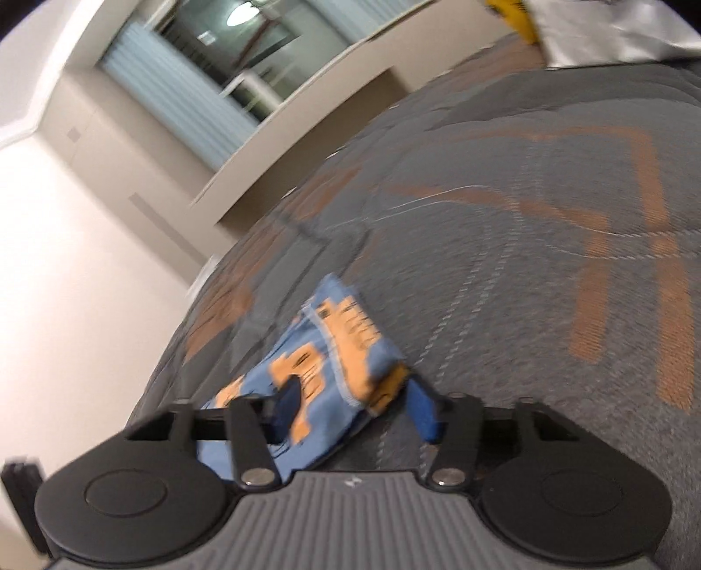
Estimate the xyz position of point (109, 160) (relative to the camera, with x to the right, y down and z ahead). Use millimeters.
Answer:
(-1624, -946, 1522)

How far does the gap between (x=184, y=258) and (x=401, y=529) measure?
231.2 centimetres

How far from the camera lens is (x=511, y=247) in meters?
0.170

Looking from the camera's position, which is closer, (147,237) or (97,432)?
(97,432)

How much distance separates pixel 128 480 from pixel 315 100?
5.689 feet

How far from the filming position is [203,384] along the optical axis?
1.377ft

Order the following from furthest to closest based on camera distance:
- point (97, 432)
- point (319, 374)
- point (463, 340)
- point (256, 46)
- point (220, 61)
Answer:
point (220, 61) → point (256, 46) → point (97, 432) → point (319, 374) → point (463, 340)

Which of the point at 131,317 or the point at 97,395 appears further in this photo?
the point at 131,317

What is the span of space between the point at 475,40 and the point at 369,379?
5.819ft

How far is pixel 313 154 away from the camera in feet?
6.349

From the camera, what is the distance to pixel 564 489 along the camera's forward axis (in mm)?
44

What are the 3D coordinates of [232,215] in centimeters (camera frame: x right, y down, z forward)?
(-80.0, -57.5, 194.8)

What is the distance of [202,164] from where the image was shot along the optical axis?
1952mm

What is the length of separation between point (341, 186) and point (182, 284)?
184.9cm

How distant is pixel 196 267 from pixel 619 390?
230.7 cm

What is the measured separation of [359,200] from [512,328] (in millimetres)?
361

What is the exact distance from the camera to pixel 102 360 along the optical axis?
134.8 cm

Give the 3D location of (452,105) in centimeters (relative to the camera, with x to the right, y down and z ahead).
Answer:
(17.1, -35.1, 48.1)

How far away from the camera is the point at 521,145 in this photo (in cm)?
23.0

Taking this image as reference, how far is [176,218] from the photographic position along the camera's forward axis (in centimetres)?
180.9

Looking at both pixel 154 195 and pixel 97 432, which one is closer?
pixel 97 432

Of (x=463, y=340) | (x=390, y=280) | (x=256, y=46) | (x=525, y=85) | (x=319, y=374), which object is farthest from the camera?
(x=256, y=46)

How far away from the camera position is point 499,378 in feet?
0.408
